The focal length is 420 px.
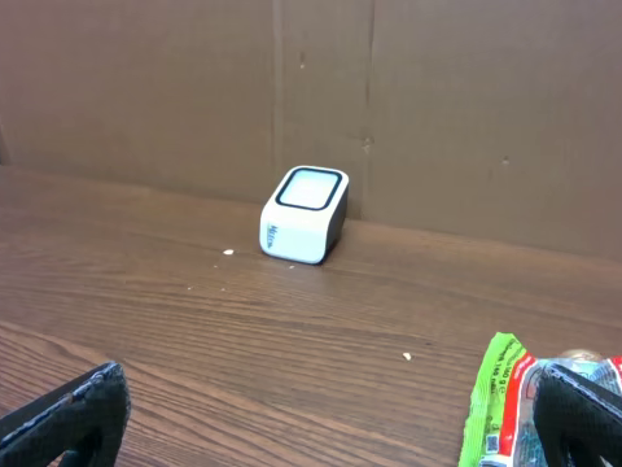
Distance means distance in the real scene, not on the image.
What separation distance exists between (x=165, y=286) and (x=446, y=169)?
39.6 centimetres

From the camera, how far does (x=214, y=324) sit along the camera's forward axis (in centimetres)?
41.5

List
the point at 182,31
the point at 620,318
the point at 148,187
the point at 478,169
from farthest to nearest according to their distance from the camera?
the point at 148,187 > the point at 182,31 > the point at 478,169 > the point at 620,318

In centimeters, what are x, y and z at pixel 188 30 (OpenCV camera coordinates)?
(-18.6, -30.9, 64.3)

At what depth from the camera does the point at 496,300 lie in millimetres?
456

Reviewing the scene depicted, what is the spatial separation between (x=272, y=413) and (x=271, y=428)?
0.014m

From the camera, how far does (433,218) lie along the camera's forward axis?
0.616 meters

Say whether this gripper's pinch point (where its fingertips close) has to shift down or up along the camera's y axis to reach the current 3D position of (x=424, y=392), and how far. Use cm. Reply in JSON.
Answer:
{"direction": "down", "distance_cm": 9.4}

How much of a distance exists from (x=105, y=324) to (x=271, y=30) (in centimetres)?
44.2

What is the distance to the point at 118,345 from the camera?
38.8 cm

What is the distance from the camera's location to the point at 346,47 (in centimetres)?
56.8

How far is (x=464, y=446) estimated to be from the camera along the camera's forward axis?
264 mm

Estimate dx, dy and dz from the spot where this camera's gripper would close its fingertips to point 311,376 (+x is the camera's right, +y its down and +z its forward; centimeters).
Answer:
(-0.3, 8.5, 25.8)

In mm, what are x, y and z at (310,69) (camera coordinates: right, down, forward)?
(0, -234, 599)

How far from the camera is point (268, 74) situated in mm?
624

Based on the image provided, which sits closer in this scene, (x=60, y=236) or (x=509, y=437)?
(x=509, y=437)

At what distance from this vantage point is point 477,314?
16.96 inches

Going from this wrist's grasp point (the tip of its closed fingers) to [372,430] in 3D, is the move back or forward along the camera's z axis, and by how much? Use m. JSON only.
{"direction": "forward", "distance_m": 0.209}

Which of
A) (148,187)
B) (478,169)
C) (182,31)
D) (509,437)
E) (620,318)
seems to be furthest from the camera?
(148,187)

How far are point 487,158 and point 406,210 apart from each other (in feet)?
0.448

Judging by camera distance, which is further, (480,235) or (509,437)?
(480,235)

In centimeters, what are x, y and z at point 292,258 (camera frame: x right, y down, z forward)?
(-2.3, 3.2, 53.1)

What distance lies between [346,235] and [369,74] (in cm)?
22.4

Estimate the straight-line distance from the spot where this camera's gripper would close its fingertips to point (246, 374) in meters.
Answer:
0.281

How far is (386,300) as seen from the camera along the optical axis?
45.5cm

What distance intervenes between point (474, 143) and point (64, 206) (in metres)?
0.639

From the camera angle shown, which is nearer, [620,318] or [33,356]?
[33,356]
